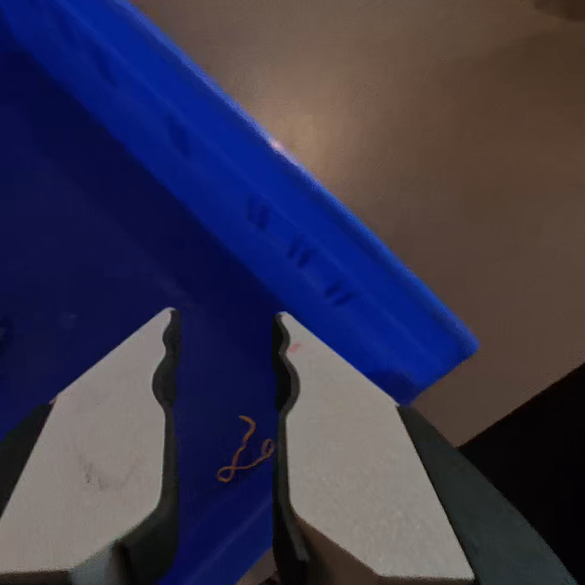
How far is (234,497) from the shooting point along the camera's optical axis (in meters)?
0.220

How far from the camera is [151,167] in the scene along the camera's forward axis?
0.816 ft

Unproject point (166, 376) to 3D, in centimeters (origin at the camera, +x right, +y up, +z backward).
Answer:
(-3.0, -2.0, -10.0)

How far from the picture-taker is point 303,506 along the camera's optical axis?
6.9cm

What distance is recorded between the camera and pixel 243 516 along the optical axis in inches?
7.51

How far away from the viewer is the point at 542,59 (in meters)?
0.304

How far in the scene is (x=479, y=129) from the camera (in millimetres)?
291

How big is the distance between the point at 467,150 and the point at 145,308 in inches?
7.96

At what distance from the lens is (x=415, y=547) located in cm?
6.5

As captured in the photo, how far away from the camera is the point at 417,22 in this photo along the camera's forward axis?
0.977ft

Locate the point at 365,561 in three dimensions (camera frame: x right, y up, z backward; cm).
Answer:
(1.0, -3.9, -6.2)

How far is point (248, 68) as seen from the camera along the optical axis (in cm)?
27.8

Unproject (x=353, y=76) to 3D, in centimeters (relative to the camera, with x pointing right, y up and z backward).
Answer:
(3.0, 11.9, -28.6)
